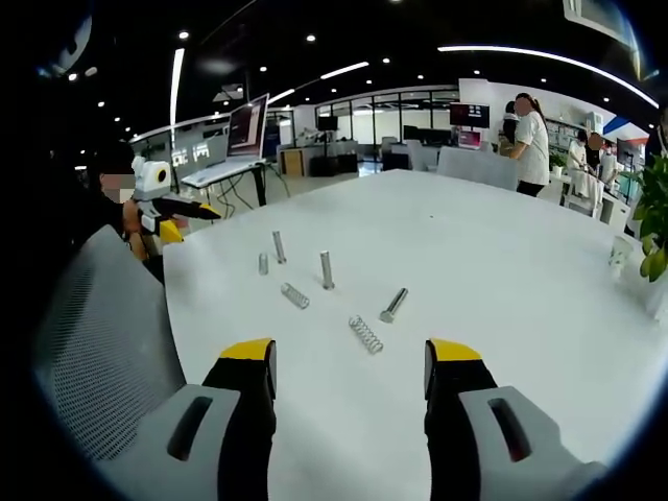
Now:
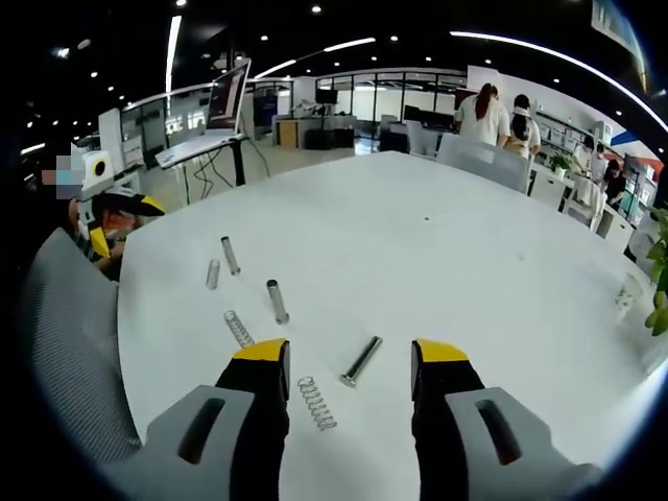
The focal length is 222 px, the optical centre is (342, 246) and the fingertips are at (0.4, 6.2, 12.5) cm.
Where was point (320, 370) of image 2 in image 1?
[365, 312]
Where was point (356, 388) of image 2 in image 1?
[394, 323]
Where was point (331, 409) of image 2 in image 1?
[377, 336]
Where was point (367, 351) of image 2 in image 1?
[398, 297]
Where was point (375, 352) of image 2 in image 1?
[404, 297]
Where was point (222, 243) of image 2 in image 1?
[274, 237]
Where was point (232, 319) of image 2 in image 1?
[287, 290]
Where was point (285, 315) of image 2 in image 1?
[331, 284]
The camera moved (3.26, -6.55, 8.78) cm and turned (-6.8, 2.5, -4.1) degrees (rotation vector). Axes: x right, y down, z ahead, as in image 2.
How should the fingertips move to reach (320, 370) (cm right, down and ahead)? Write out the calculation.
Match in image 1: (365, 312)
Lens distortion: too large to triangulate
Estimated depth: about 19.1 cm
Right of the camera: about -2.1 cm
Down from the camera: about 12.0 cm
Offset = (right, down, depth) - fingertips = (-2.1, 12.0, 19.1) - (0.4, 6.2, 12.5) = (-2.5, 5.8, 6.6) cm
Would closing now pinch that exact spot? no
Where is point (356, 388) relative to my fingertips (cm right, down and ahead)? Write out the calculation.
Match in image 1: (394, 323)
Lens distortion: too large to triangulate
Estimated depth: about 17.4 cm
Right of the camera: about 1.3 cm
Down from the camera: about 13.2 cm
Offset = (right, down, depth) - fingertips = (1.3, 13.2, 17.4) - (0.4, 6.2, 12.5) = (0.9, 7.0, 4.9) cm
Would closing now pinch that exact spot? no
